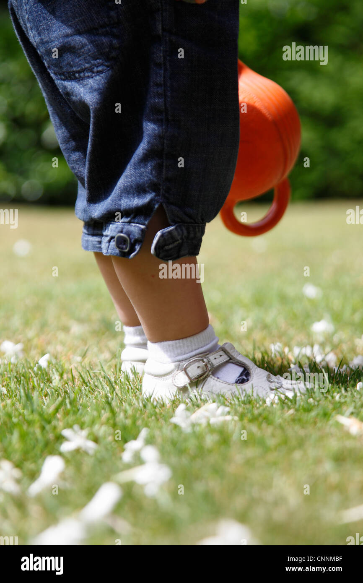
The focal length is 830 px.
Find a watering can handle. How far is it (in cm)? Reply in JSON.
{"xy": [264, 221], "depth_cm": 80.9}
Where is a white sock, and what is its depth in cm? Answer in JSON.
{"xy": [194, 350], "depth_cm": 71.7}
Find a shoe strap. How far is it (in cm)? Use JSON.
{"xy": [200, 367], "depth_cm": 71.4}
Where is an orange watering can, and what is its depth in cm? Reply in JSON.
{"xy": [263, 149], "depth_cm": 75.0}
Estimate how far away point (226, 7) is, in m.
0.677
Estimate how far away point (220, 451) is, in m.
0.599
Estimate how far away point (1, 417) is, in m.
0.667
